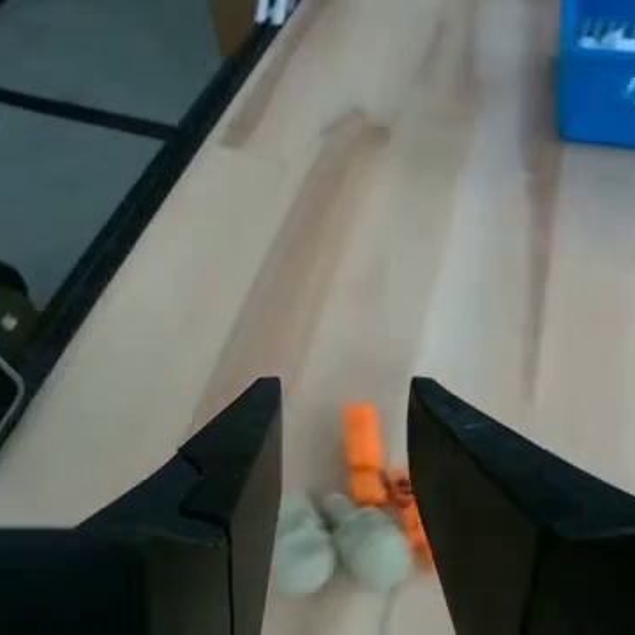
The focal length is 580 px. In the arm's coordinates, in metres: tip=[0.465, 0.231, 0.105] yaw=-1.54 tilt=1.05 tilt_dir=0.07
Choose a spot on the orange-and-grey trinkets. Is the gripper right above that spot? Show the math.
Orange-and-grey trinkets: at (348, 519)
Where the gripper would land: (356, 550)
Offset right in the image ~ -0.003 m
Offset up in the image ~ 0.010 m
Image right, in the arm's axes = (cos(yaw), sin(yaw)) = (cos(-1.54), sin(-1.54)) = (0.031, -1.000)
Image up, in the arm's axes = (-sin(yaw), cos(yaw)) = (1.000, 0.031)
Move = offset right * image right + offset up * image up = -0.003 * (0.031, -1.000) + 0.010 * (1.000, 0.031) = (0.010, 0.003) m
Goal = tip + move = (0.465, 0.231) + (0.010, 0.003) = (0.475, 0.234) m
Length of the move = sqrt(0.010**2 + 0.003**2) = 0.010 m
Lined up (within 0.02 m)? 0.010 < 0.02, so yes
